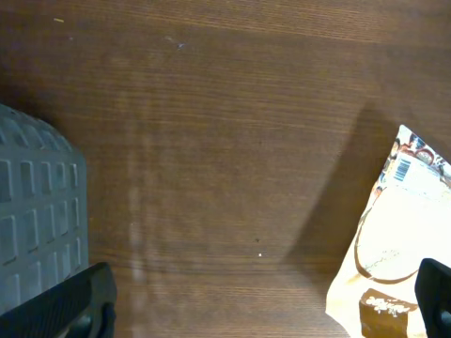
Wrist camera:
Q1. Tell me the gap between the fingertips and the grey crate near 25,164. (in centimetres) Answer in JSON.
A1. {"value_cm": 21.1}

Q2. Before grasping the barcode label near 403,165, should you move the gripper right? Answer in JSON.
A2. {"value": true}

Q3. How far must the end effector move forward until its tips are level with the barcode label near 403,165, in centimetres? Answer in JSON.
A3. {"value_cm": 22.2}

